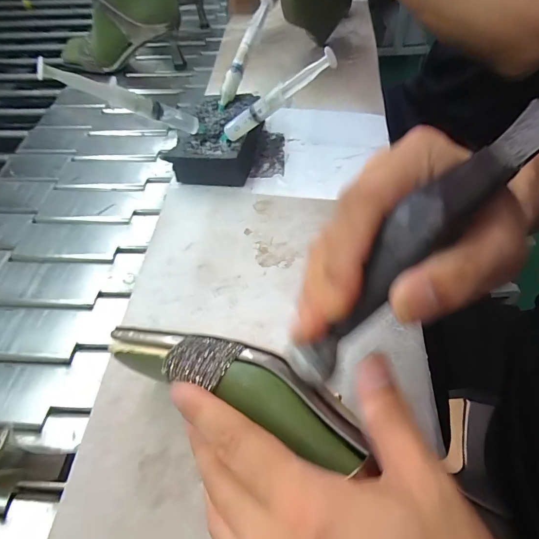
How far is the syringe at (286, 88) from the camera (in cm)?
32.2
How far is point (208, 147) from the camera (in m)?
0.38
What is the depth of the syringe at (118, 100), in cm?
32.2
